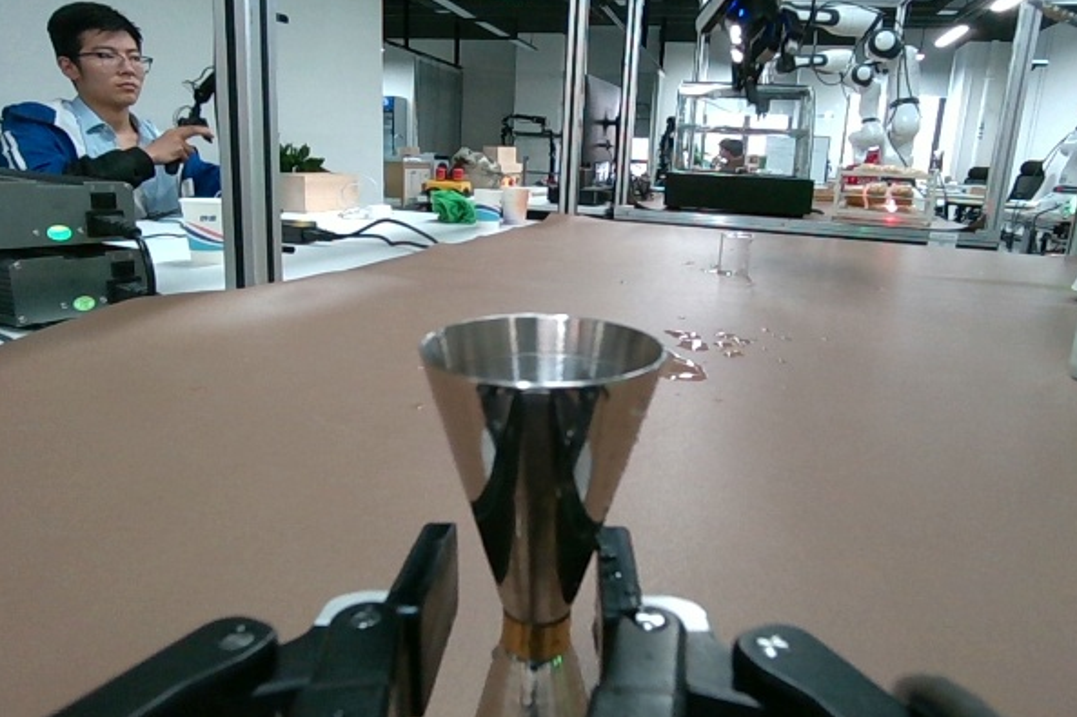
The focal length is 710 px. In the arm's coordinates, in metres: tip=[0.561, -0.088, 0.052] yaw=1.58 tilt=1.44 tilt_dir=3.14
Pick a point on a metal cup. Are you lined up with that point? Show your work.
Metal cup: at (540, 396)
Where the gripper would land, going straight down: (524, 587)
Offset right in the picture ≈ 0.004 m
Offset up in the picture ≈ -0.035 m (measured parallel to the ground, though from here the point appears above the landing spot)
Picture right, in the arm's axes = (cos(yaw), sin(yaw)) = (cos(1.58), sin(1.58)) = (-0.009, 1.000)
Picture up, in the arm's axes = (-sin(yaw), cos(yaw)) = (-1.000, -0.009)
Move = offset right × picture right + offset up × picture up = 0.004 × (-0.009, 1.000) + (-0.035) × (-1.000, -0.009) = (0.035, 0.004) m
Target = tip + move = (0.561, -0.088) + (0.035, 0.004) = (0.596, -0.084) m
Distance to move = √(0.035² + 0.004²) = 0.035 m
Lined up (within 0.02 m)? 0.035 ≥ 0.02, so no
